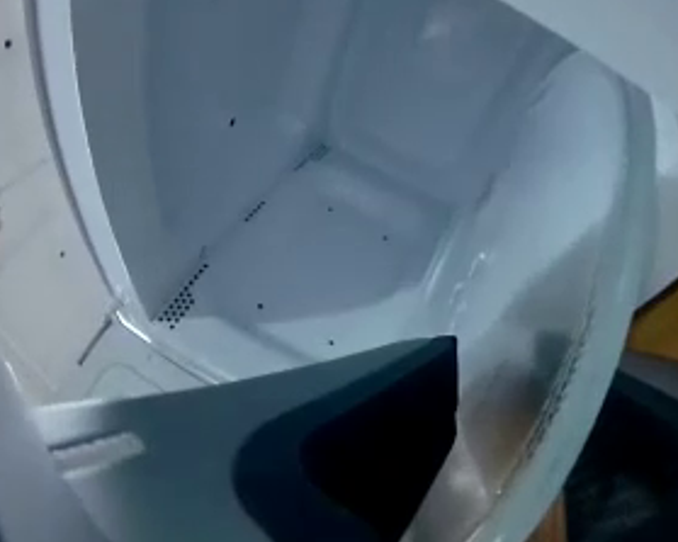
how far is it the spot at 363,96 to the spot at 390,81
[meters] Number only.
0.036
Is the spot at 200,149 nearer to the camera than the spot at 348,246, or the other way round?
spot at 200,149
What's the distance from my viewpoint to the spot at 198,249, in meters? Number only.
0.309
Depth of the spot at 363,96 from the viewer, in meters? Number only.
0.356
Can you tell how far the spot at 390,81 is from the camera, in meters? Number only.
0.330
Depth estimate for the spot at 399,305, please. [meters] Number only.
0.339
